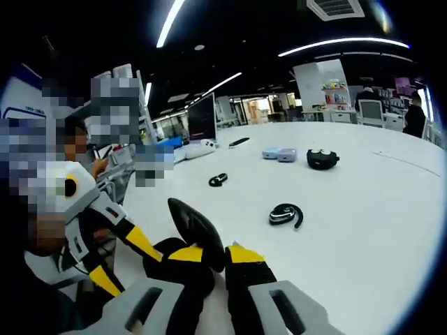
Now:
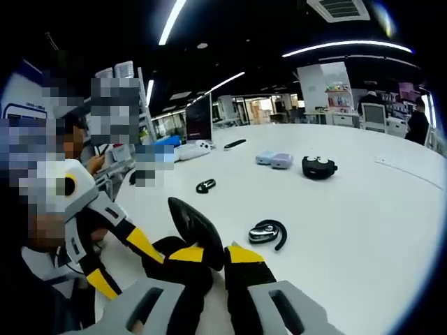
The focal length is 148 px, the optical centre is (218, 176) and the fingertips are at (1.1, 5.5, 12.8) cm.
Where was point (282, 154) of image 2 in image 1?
[287, 149]
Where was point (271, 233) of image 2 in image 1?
[288, 214]
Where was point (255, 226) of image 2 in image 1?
[274, 209]
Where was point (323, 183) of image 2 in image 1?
[328, 173]
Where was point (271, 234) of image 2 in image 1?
[289, 214]
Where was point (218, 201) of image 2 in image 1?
[231, 193]
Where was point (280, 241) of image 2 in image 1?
[297, 221]
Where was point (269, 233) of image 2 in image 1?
[287, 214]
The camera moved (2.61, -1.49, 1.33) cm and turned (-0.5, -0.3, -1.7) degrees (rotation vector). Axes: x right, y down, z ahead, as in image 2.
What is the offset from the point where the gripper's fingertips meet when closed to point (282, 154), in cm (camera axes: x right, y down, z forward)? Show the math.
Same point in image 1: (287, 149)
Lens distortion: small
With the camera's turn undone = (287, 149) rotated by (0.5, 0.3, 1.7) degrees = (289, 150)
Parallax in x = 289 - 282 = 7 px, too small to triangulate
Depth by eye ≈ 32.4 cm
Right of the camera ≈ 15.2 cm
Down from the camera ≈ -5.2 cm
Offset = (right, down, depth) - fingertips = (15.2, -5.2, 32.4) - (1.1, 5.5, 12.8) = (14.1, -10.7, 19.6) cm
Would closing now pinch that exact spot? no
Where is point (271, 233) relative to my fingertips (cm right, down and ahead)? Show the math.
Same point in image 1: (288, 214)
Lens distortion: too large to triangulate
Depth by eye ≈ 14.4 cm
Right of the camera ≈ 5.7 cm
Down from the camera ≈ 6.1 cm
Offset = (right, down, depth) - fingertips = (5.7, 6.1, 14.4) - (1.1, 5.5, 12.8) = (4.6, 0.6, 1.6) cm
Would closing now pinch that exact spot? no
